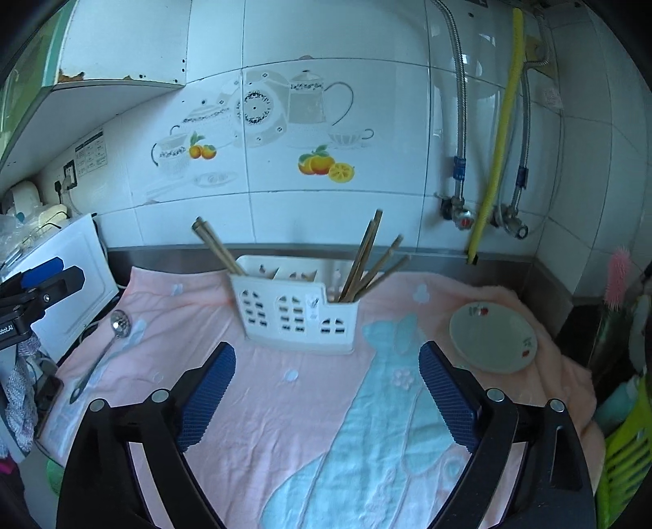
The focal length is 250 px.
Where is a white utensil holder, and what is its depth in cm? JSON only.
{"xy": [286, 309], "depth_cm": 36.0}
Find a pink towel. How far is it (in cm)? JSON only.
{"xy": [275, 421], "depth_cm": 29.5}
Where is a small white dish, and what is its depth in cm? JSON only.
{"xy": [492, 337], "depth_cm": 39.1}
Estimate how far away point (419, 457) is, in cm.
24.0
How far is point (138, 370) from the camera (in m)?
0.338
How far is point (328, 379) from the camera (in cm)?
35.8
